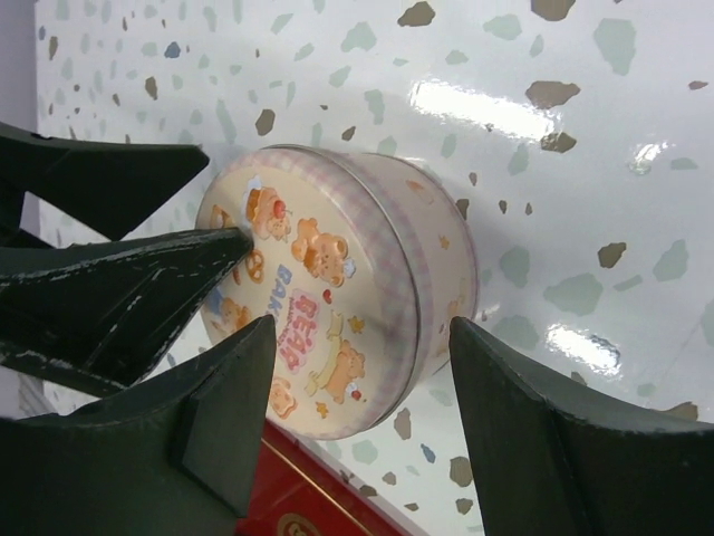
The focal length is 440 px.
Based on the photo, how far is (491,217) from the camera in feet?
0.683

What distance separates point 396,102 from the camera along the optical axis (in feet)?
0.738

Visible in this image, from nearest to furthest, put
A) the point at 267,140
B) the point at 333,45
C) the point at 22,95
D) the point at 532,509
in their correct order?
the point at 532,509 < the point at 333,45 < the point at 267,140 < the point at 22,95

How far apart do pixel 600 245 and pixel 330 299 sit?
0.379 feet

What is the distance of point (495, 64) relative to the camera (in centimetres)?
19.4

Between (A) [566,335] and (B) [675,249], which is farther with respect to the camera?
(A) [566,335]

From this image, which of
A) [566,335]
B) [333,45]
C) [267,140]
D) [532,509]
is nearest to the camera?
[532,509]

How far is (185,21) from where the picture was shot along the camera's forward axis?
0.305m

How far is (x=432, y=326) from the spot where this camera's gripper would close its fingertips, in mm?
39

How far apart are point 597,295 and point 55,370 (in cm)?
21.6

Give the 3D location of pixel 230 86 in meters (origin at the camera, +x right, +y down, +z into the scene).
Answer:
(-0.091, -0.126, 0.291)

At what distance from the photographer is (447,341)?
20.0 centimetres

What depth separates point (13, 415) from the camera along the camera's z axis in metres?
0.646

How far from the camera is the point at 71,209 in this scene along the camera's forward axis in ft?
0.772

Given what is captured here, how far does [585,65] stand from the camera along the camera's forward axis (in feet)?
0.574

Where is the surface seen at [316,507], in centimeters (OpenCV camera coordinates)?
(-3.6, 16.7, 31.4)

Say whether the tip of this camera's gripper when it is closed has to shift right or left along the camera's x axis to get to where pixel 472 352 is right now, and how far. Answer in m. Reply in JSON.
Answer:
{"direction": "right", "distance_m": 0.031}

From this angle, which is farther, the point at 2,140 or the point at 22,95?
the point at 22,95

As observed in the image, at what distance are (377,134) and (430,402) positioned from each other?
15.0 cm

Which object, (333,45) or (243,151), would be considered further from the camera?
(243,151)

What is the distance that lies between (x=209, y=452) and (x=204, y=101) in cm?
28.5

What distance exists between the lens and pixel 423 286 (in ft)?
0.556

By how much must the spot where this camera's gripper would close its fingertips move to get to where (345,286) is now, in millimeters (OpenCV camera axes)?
(-6, -14, 17)

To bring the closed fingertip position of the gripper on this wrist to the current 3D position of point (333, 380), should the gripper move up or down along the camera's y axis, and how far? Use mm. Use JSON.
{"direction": "down", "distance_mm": 26}

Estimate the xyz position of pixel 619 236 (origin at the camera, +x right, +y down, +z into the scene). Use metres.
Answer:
(0.104, -0.016, 0.179)

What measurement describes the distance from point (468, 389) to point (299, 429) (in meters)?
0.108

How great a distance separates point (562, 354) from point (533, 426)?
0.451ft
